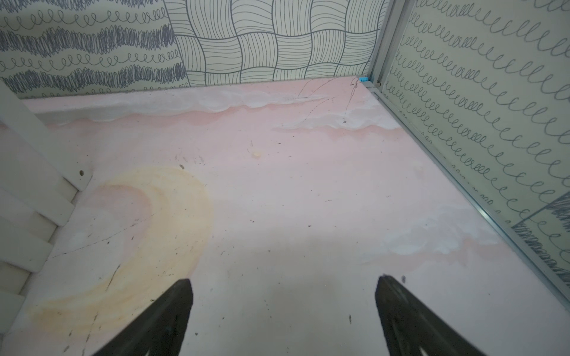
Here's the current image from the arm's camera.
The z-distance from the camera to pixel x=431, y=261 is 173 millimeters.
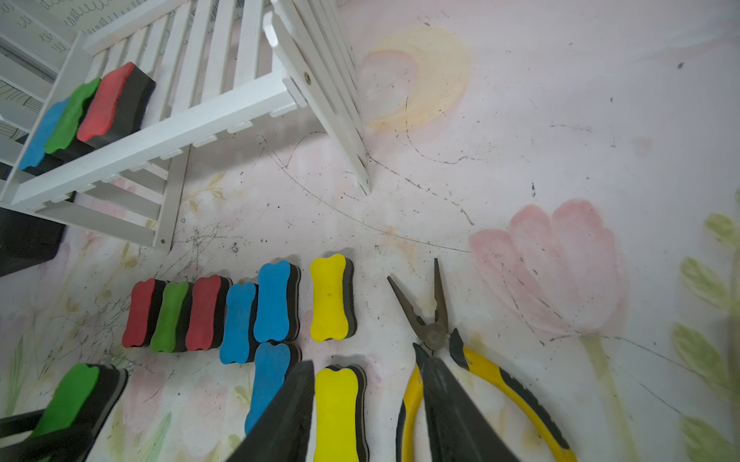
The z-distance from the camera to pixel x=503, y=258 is 218 millimeters.
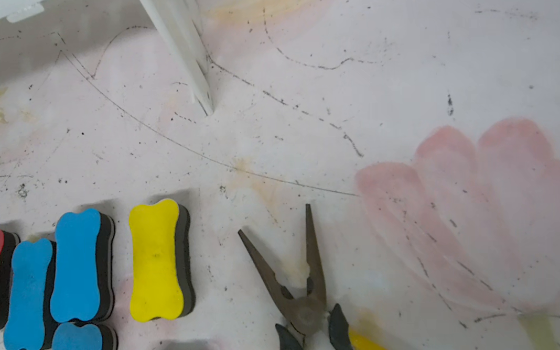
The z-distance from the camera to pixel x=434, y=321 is 209 millimeters.
